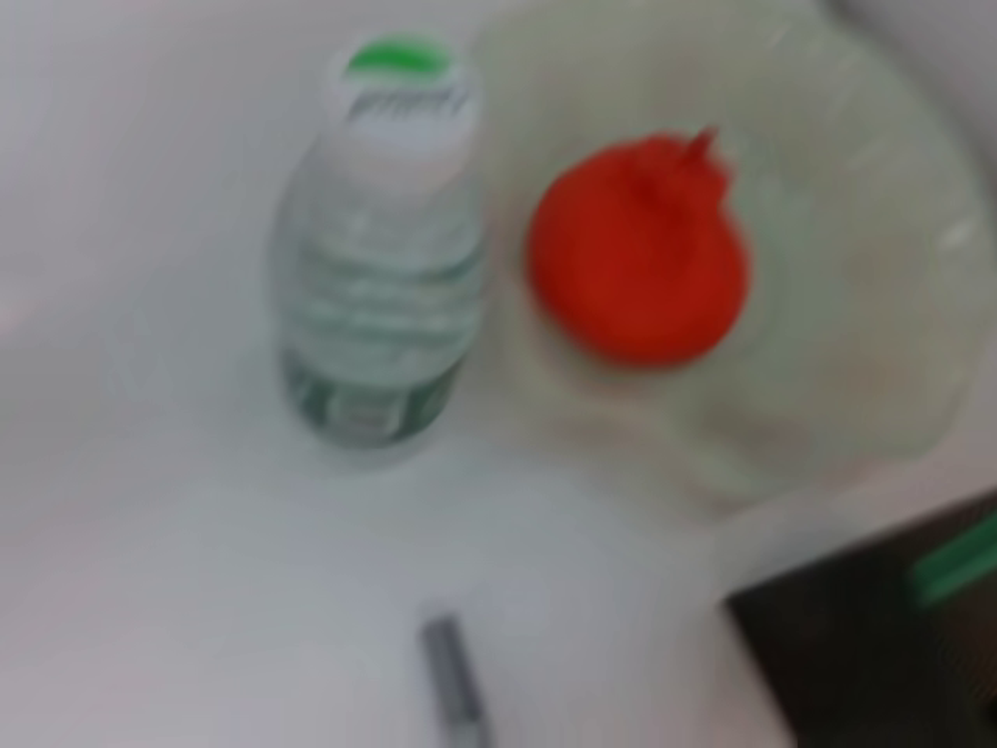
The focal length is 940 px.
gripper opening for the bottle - 55mm
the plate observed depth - 380mm
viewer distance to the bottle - 222mm
